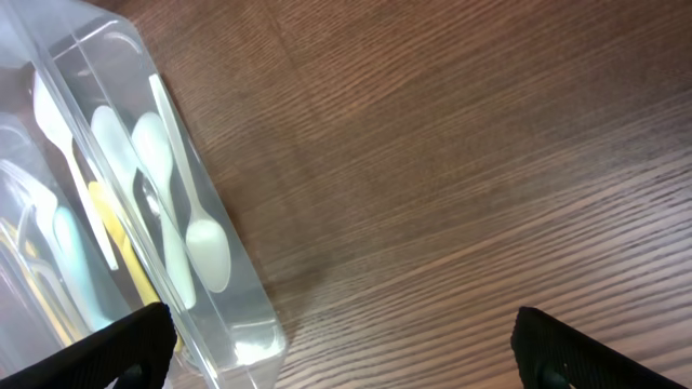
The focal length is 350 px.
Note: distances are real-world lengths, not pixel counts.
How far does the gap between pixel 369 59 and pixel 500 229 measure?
0.475 ft

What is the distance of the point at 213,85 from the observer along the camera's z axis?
0.252m

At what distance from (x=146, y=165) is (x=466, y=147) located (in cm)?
23.9

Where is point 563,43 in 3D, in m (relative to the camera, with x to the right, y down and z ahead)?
(0.132, -0.089, 0.208)

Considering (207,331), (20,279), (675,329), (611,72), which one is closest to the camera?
(611,72)

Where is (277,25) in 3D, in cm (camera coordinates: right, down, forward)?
(-4.4, -11.2, 23.4)

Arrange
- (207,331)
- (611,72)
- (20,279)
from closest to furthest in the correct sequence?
(611,72) → (207,331) → (20,279)

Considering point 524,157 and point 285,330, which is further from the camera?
point 285,330

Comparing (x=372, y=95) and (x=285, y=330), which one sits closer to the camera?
(x=372, y=95)

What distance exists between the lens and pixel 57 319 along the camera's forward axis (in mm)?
331

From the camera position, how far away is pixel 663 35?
199 millimetres

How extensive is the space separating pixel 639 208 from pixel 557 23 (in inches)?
5.02

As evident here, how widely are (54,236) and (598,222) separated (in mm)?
428

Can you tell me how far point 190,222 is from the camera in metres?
0.278

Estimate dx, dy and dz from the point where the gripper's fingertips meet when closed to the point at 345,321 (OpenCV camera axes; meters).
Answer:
(0.002, 0.067, 0.183)

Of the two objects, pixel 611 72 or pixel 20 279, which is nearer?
pixel 611 72

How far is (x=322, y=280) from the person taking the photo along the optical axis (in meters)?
0.272

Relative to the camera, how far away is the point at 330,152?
0.248 meters

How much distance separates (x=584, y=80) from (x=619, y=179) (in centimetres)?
6.7

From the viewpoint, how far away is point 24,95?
0.276 meters

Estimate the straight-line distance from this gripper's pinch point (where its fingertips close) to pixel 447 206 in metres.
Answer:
0.166

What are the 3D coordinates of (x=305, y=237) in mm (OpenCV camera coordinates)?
(-28, 33, 266)

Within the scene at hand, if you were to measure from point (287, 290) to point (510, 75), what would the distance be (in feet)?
0.726

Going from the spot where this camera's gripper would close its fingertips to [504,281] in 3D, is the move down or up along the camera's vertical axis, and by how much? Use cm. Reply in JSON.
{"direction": "down", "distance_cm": 2.8}

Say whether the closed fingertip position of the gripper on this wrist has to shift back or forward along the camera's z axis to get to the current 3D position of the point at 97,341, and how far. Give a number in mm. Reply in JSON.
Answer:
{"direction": "back", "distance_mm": 26}

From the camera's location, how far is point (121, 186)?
280mm

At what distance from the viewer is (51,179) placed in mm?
291
